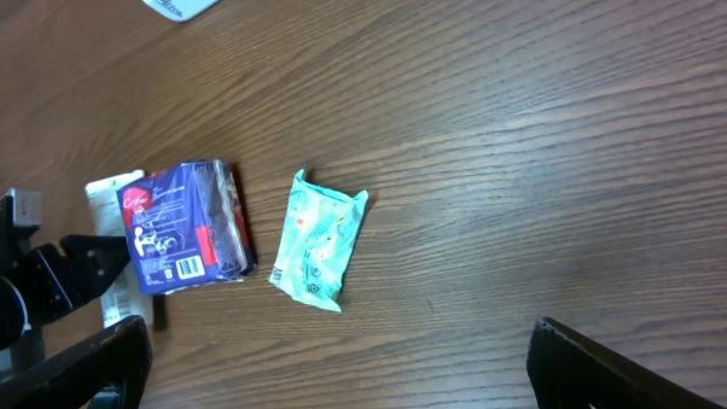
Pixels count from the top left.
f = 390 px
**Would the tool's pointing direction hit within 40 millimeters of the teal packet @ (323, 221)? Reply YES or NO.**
NO.

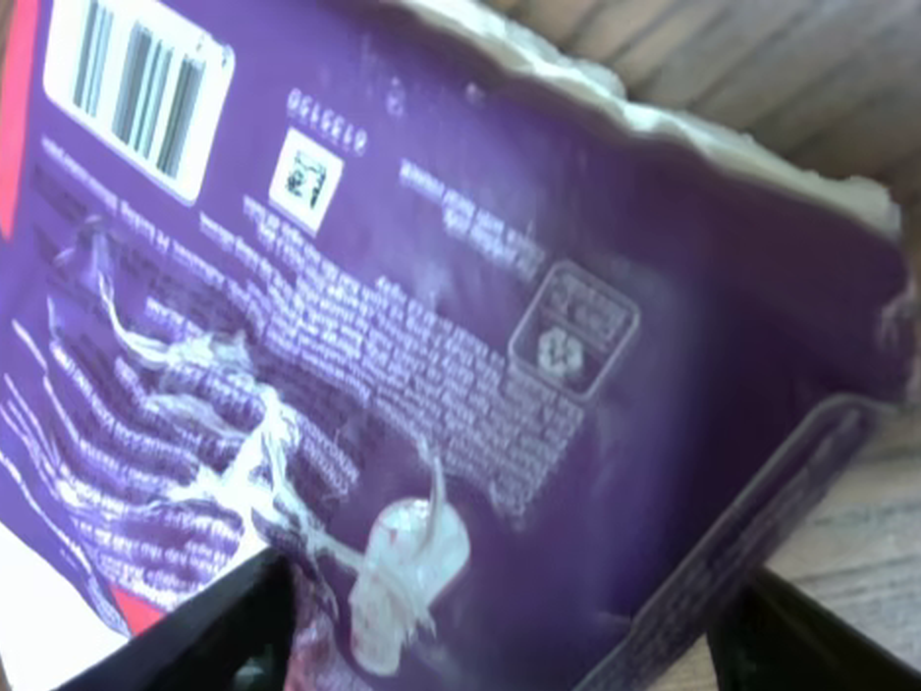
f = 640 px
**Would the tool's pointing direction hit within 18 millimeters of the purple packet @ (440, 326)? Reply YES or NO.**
NO.

